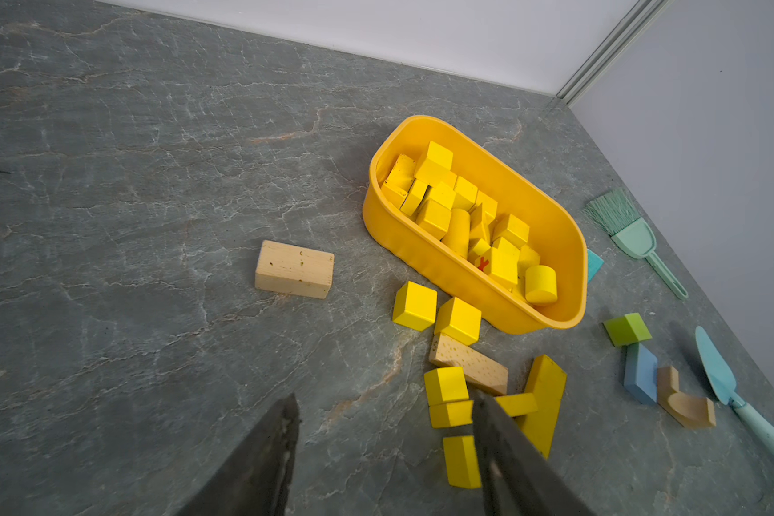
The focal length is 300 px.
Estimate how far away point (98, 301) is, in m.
0.212
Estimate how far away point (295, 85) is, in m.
0.396
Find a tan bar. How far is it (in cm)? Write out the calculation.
Location: (466, 364)
Opposite edges: (432, 345), (507, 385)
Span in the image = sqrt((507 - 432)**2 + (385 - 345)**2) = 85 px
Physical span ~ 7.9 cm
Distance = focal length * physical span / span in the image = 300 * 7.9 / 85 = 27.9 cm
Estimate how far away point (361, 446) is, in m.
0.226
